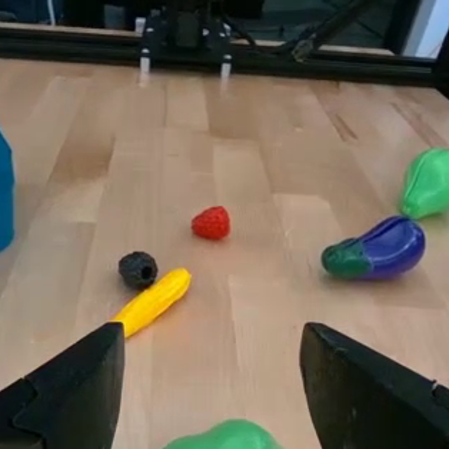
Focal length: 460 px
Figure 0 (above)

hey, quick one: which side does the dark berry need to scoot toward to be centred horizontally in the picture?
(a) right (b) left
(a)

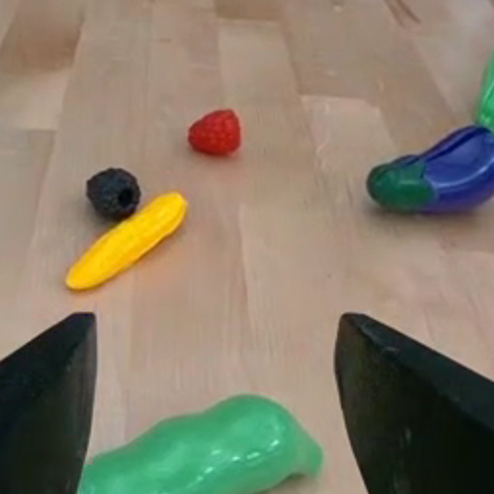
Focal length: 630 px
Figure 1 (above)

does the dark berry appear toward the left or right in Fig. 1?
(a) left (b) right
(a)

